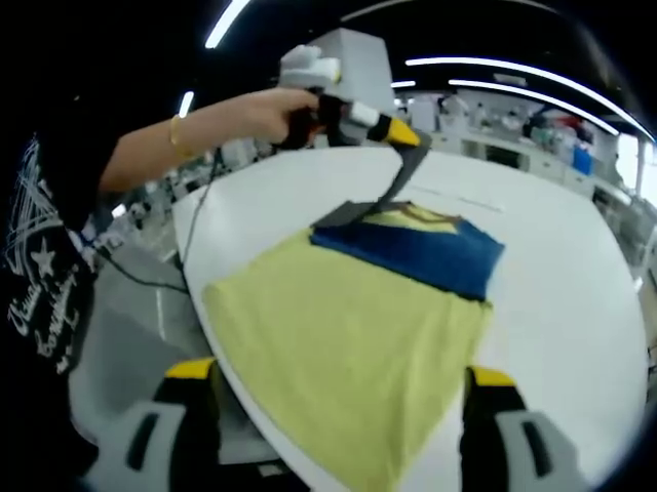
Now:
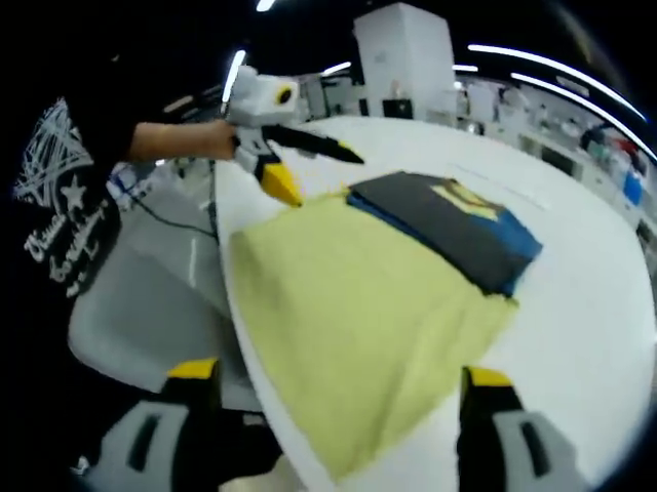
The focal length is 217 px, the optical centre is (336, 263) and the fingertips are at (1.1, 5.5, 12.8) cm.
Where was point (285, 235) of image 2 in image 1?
[257, 280]
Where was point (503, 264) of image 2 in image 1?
[471, 272]
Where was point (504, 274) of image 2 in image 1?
[474, 280]
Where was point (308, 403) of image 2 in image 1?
[321, 438]
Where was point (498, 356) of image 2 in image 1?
[486, 355]
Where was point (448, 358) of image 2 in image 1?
[441, 367]
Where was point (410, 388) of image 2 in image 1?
[414, 403]
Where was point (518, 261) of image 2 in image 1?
[484, 266]
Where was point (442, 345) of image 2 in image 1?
[433, 358]
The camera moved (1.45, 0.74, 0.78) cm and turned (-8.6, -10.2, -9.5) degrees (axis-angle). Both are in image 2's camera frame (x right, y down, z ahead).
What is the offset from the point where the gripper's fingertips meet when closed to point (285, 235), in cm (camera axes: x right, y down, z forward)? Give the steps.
Match in image 1: (257, 280)
Lens distortion: too large to triangulate
Estimated depth ≈ 32.6 cm
Right of the camera ≈ -7.9 cm
Down from the camera ≈ -4.5 cm
From the fingertips = (right, down, depth) - fingertips = (-7.9, -4.5, 32.6) - (1.1, 5.5, 12.8) = (-9.0, -10.0, 19.8) cm
Between the fingers? no
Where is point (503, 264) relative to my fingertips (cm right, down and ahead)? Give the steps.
Match in image 1: (471, 272)
Lens distortion: too large to triangulate
Estimated depth ≈ 20.7 cm
Right of the camera ≈ 20.3 cm
Down from the camera ≈ 0.1 cm
From the fingertips = (right, down, depth) - fingertips = (20.3, 0.1, 20.7) - (1.1, 5.5, 12.8) = (19.2, -5.4, 7.9) cm
Between the fingers? no
